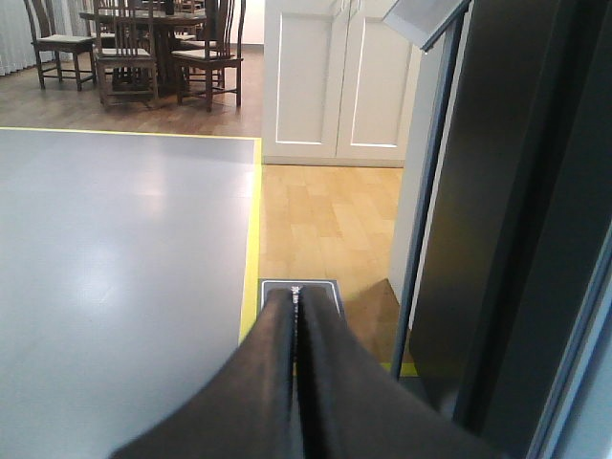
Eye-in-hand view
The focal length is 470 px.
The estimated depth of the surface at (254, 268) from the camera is 190.4cm.
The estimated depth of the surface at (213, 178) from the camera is 278.2cm.
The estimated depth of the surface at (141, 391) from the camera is 133.2cm.
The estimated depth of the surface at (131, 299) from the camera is 170.9cm.
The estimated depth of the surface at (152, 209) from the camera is 238.6cm.
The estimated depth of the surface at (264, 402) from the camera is 6.8cm.
